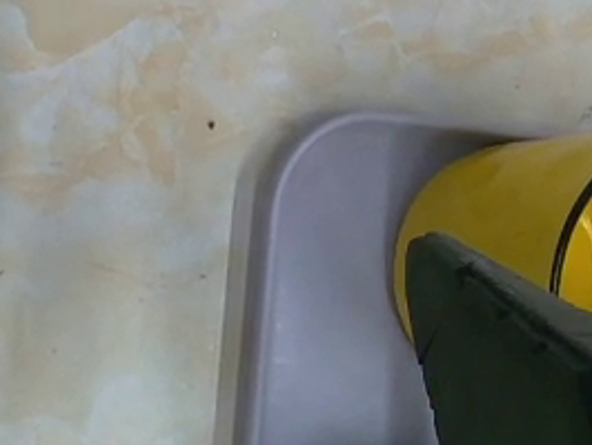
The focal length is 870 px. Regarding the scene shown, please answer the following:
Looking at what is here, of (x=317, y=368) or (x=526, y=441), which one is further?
(x=317, y=368)

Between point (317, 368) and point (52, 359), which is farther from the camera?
point (317, 368)

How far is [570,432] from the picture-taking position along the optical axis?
99 mm

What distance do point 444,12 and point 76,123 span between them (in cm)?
13.3

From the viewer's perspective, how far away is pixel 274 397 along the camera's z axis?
0.929ft

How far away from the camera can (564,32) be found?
0.33 m

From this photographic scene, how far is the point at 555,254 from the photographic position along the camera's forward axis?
0.22m

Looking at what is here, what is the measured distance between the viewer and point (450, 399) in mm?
135

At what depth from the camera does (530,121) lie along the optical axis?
32.0cm

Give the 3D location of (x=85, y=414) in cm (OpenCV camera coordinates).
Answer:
(-6.4, 5.8, 26.3)

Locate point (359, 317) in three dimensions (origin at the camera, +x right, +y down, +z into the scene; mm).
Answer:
(19, 30, 294)

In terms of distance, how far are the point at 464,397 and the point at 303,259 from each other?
0.16m

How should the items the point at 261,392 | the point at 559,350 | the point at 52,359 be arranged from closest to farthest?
the point at 559,350
the point at 52,359
the point at 261,392

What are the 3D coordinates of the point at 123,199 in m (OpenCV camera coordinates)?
(-0.053, -0.007, 0.264)

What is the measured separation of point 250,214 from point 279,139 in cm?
2.6

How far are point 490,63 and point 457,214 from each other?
0.08m

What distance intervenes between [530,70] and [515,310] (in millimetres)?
224

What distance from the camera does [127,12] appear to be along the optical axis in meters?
0.26

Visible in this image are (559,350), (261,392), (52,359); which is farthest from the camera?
(261,392)

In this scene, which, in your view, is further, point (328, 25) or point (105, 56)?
point (328, 25)

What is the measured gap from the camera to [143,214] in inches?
10.51

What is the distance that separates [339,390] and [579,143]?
0.355 ft

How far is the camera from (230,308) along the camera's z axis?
279 mm
